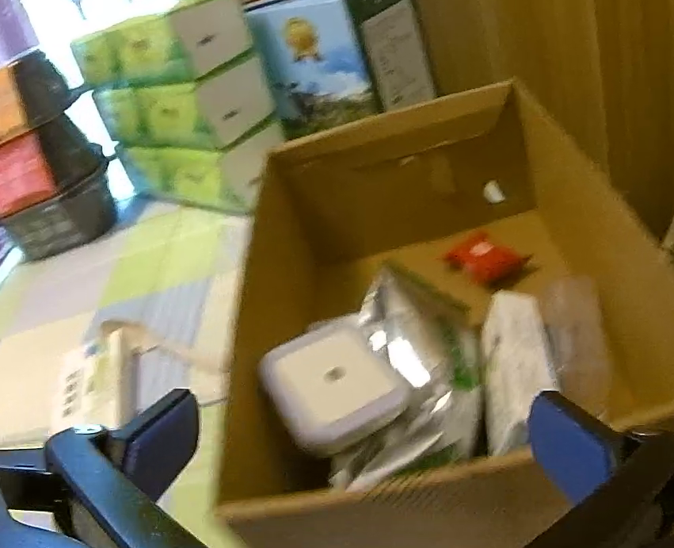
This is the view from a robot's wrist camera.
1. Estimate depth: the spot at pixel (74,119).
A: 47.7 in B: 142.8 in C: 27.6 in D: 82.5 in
C: 27.6 in
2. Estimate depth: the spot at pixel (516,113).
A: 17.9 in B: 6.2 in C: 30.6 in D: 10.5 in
A: 17.9 in
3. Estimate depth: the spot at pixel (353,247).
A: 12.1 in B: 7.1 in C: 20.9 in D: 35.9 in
C: 20.9 in
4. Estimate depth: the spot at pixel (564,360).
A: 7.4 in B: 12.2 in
B: 12.2 in
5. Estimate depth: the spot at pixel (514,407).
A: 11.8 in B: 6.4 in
A: 11.8 in
